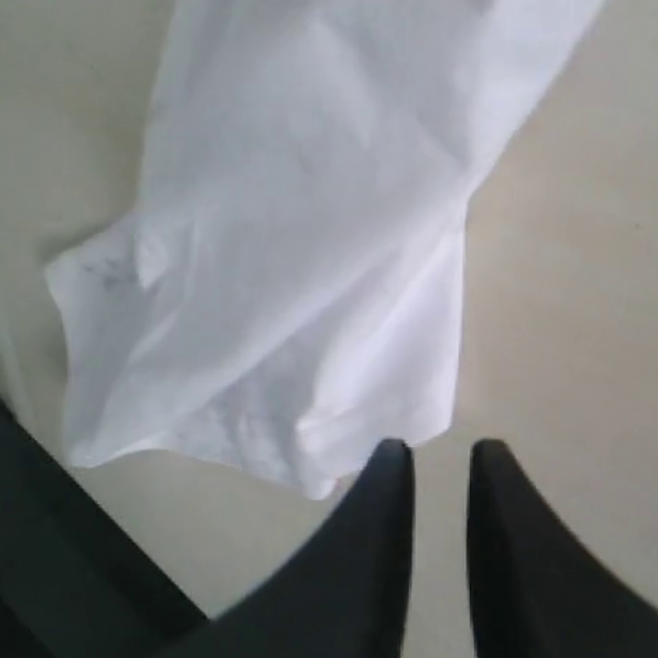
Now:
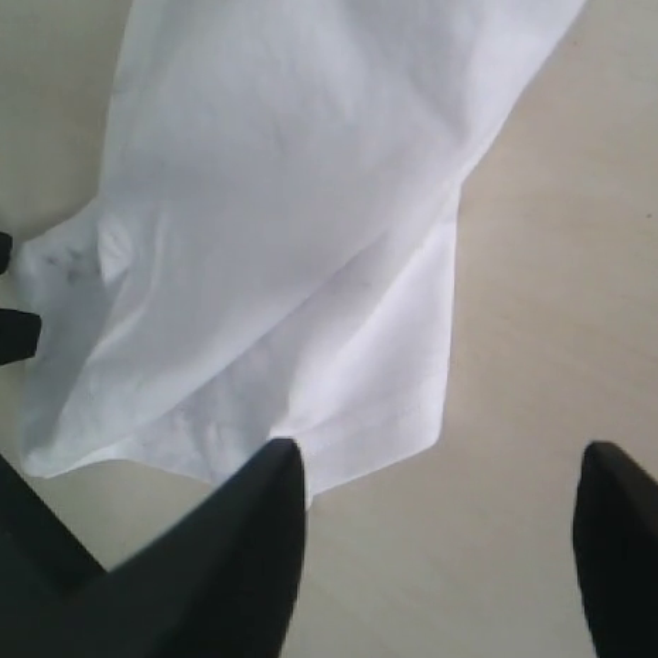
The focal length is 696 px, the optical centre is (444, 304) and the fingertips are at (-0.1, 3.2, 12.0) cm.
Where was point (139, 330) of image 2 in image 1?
[174, 332]
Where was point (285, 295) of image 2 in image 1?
[308, 300]
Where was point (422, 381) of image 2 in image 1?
[434, 375]
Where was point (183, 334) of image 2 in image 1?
[216, 336]
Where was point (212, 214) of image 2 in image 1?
[242, 229]
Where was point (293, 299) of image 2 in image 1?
[316, 303]
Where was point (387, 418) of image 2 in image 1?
[402, 409]
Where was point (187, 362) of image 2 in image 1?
[219, 361]
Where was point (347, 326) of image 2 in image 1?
[366, 326]
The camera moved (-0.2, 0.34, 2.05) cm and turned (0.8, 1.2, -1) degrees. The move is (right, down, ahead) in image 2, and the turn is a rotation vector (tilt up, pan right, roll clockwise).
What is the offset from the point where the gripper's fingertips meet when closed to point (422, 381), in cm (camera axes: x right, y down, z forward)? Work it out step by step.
In image 1: (434, 375)
Lens distortion: small
Without the rotation = (434, 375) rotated by (-0.8, -1.2, 1) degrees = (418, 385)
Shift in x = 418 - 422 = -4 px, too small to triangulate
Estimated depth ≈ 21.5 cm
Right of the camera = (x - centre x) × depth / focal length = (422 - 444) × 21.5 / 696 = -0.7 cm
Down from the camera = (y - centre y) × depth / focal length = (381 - 304) × 21.5 / 696 = 2.4 cm
Offset = (right, down, depth) - fingertips = (-0.7, 2.4, 21.5) - (-0.1, 3.2, 12.0) = (-0.6, -0.8, 9.5) cm
Is that point where the fingertips would close? no
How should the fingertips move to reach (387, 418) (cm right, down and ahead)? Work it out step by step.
In image 1: (402, 409)
Lens distortion: small
Without the rotation = (402, 409) rotated by (-0.8, -1.2, 1) degrees = (385, 418)
Shift in x = 385 - 387 = -2 px, too small to triangulate
Estimated depth ≈ 22.2 cm
Right of the camera = (x - centre x) × depth / focal length = (387 - 444) × 22.2 / 696 = -1.8 cm
Down from the camera = (y - centre y) × depth / focal length = (418 - 304) × 22.2 / 696 = 3.6 cm
Offset = (right, down, depth) - fingertips = (-1.8, 3.6, 22.2) - (-0.1, 3.2, 12.0) = (-1.7, 0.4, 10.2) cm
Is that point where the fingertips would close? no
